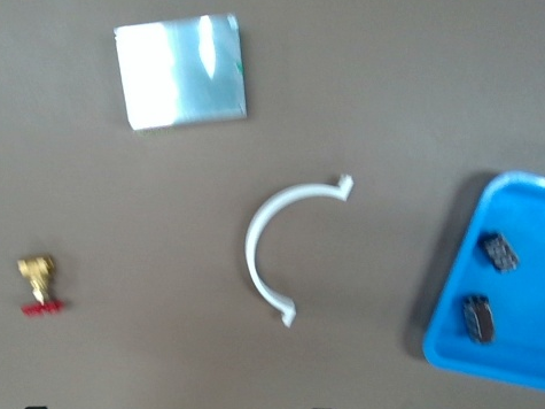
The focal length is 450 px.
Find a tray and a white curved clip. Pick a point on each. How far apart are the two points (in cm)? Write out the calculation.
Tray: pixel (527, 207), depth: about 56.0 cm
White curved clip: pixel (337, 191), depth: about 53.0 cm
Gap in the image plane: about 25.1 cm
Depth gap = 56.0 - 53.0 = 3.0 cm
Total distance = sqrt(gap in the image plane^2 + depth gap^2) = sqrt(25.1^2 + 3.0^2) = 25.3 cm
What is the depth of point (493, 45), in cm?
51.1
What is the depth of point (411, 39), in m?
0.509
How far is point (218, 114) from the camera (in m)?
0.493
